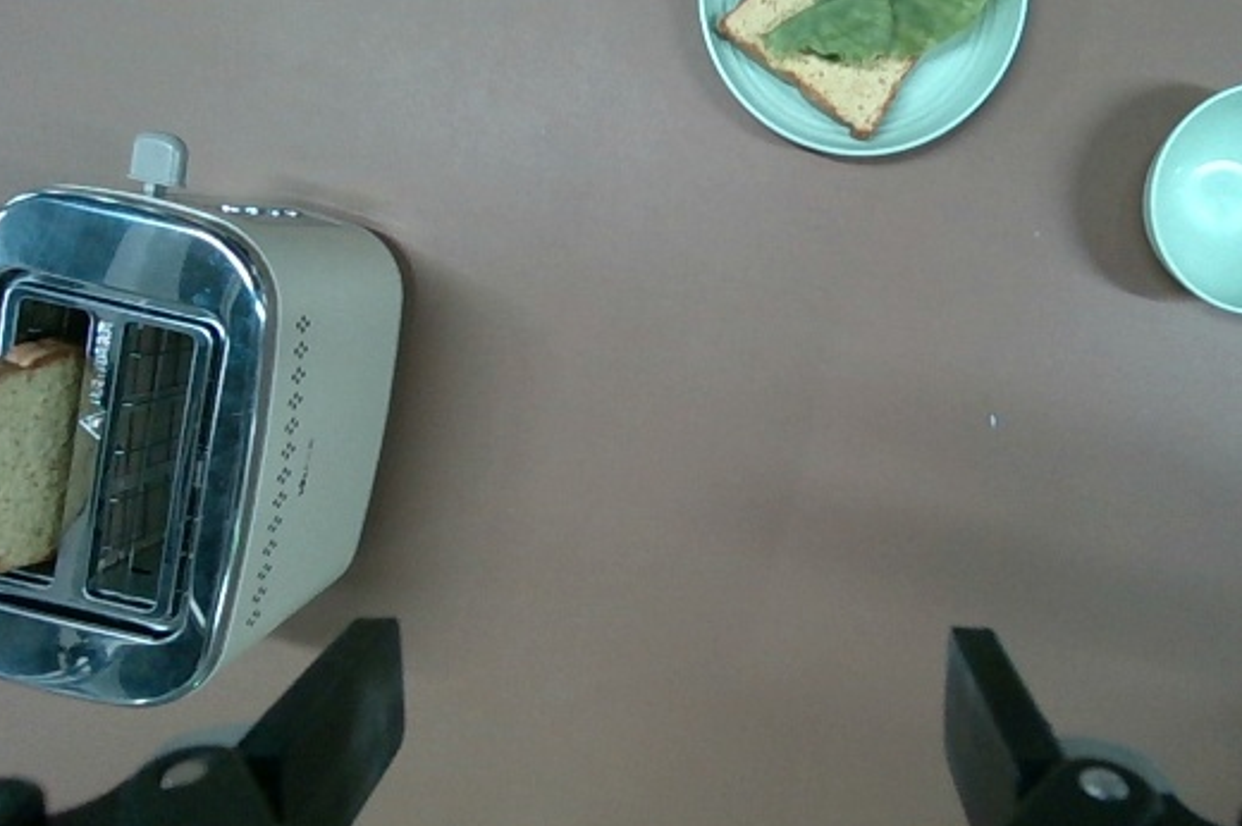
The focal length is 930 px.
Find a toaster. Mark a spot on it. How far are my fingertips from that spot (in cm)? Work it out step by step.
Where the fingertips would meet: at (675, 677), depth ≈ 16.4 cm
Toaster: at (235, 328), depth ≈ 43.3 cm
Forward = object depth − fingertip depth = 43.3 − 16.4 = 26.9 cm
Right of the fingertips ≈ -22.4 cm
Down from the fingertips ≈ -6.2 cm
Distance = √(forward² + right² + down²) = √(26.9² + (-22.4)² + (-6.2)²) = 35.6 cm
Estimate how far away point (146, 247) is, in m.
0.430
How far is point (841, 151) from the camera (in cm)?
57.5
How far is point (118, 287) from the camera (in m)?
0.431
